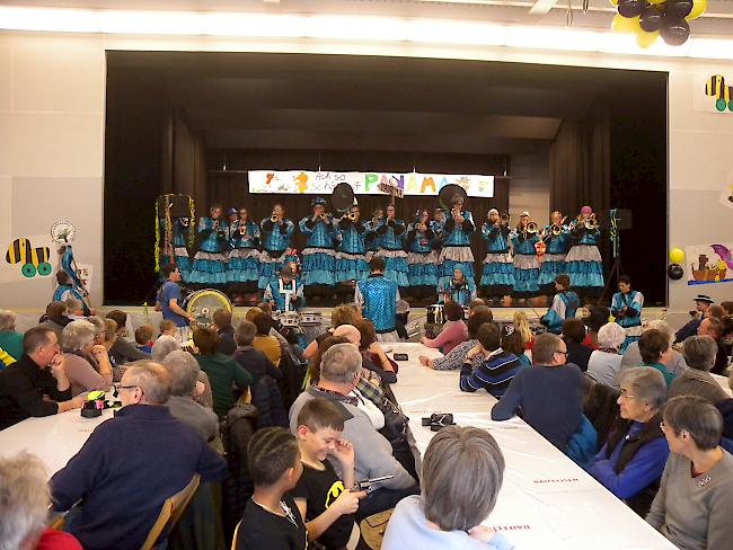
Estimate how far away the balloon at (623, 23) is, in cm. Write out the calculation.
Opposite edges: (611, 23), (639, 23)
True size ≈ 25.7 cm
Apparent size = 639 - 611 = 28 px
Focal length ≈ 660 px
Distance = focal length × true size / apparent size = 660 × 25.7 / 28 = 605.8 cm
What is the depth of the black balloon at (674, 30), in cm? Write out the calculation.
Opposite edges: (659, 31), (690, 31)
True size ≈ 26.2 cm
Apparent size = 690 - 659 = 31 px
Distance = focal length × true size / apparent size = 660 × 26.2 / 31 = 557.8 cm
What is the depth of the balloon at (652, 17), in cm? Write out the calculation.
Opposite edges: (651, 4), (651, 32)
True size ≈ 23.5 cm
Apparent size = 32 - 4 = 28 px
Distance = focal length × true size / apparent size = 660 × 23.5 / 28 = 553.9 cm
